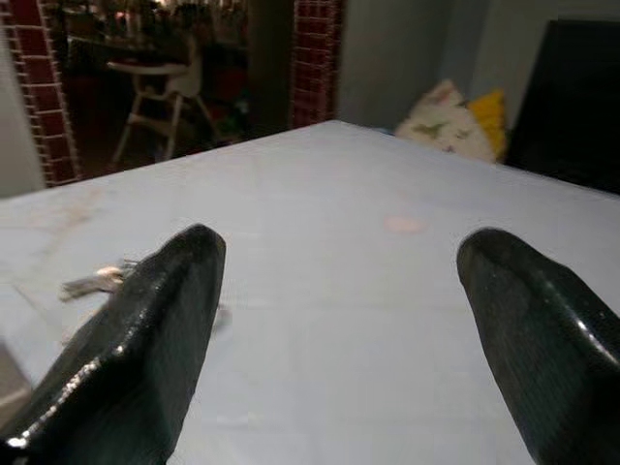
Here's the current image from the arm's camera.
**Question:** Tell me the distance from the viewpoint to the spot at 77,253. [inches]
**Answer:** 15.0 inches.

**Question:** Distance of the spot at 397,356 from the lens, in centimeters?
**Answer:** 29.2 centimeters.

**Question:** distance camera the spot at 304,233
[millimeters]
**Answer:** 449 millimeters.

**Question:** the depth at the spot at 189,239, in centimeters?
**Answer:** 8.8 centimeters.

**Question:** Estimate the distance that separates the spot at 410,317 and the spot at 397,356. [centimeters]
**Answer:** 5.0 centimeters.

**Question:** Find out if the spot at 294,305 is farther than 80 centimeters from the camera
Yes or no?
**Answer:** No.

